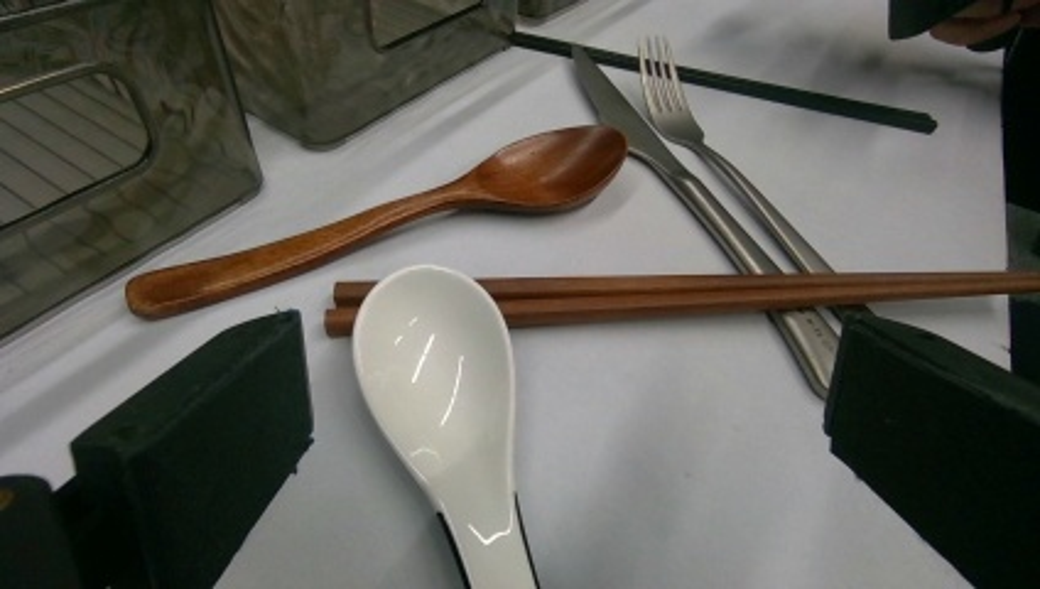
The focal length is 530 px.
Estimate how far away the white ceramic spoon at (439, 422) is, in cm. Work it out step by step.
Actual span: about 7.5 cm
Edge pixels: (423, 265), (452, 541)
Span in pixels = sqrt((452 - 423)^2 + (541 - 265)^2) = 278 px
Distance from the camera = focal length * actual span / span in pixels = 530 * 7.5 / 278 = 14.3 cm
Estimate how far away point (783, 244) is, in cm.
21.1
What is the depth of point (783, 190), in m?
0.24
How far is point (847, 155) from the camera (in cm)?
26.7
